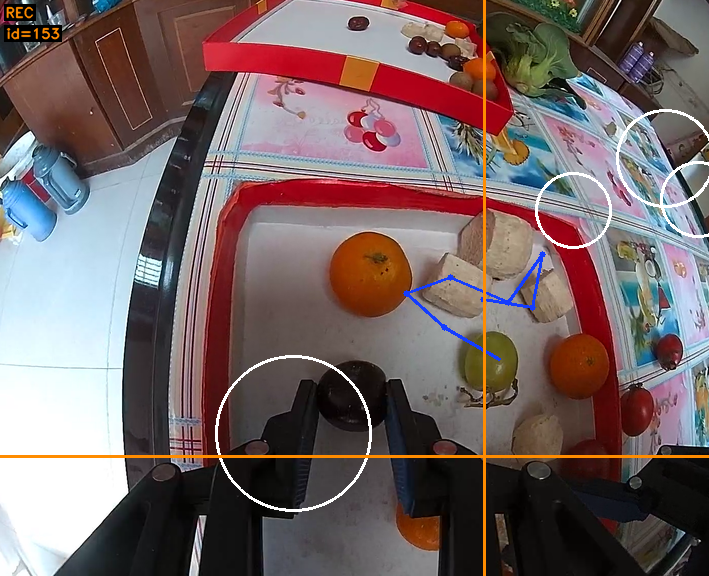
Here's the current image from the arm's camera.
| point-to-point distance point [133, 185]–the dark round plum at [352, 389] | 138.5 centimetres |
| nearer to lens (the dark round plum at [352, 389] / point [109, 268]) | the dark round plum at [352, 389] |
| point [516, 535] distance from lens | 5.1 centimetres |
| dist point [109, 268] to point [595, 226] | 129.6 centimetres |
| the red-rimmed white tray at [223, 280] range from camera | 11.8 centimetres |
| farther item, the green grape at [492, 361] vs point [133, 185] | point [133, 185] |
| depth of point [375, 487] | 11.6 centimetres |
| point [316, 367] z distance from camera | 13.3 centimetres |
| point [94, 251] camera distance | 90.3 centimetres |
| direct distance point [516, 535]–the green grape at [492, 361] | 8.0 centimetres |
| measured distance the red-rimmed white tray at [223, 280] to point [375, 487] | 10.9 centimetres |
